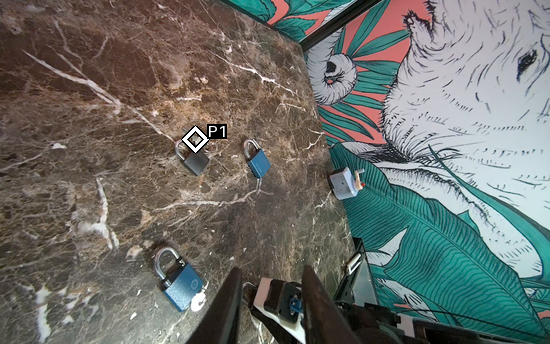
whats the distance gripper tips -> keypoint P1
Approx. 24.4 centimeters
